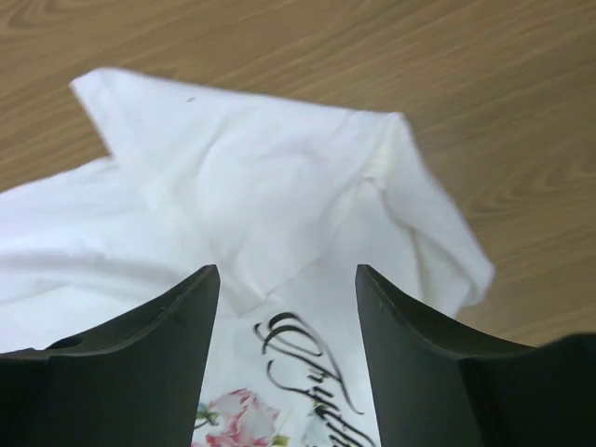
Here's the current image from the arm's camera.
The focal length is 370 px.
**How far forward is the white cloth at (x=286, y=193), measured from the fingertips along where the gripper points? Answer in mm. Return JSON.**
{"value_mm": 98}

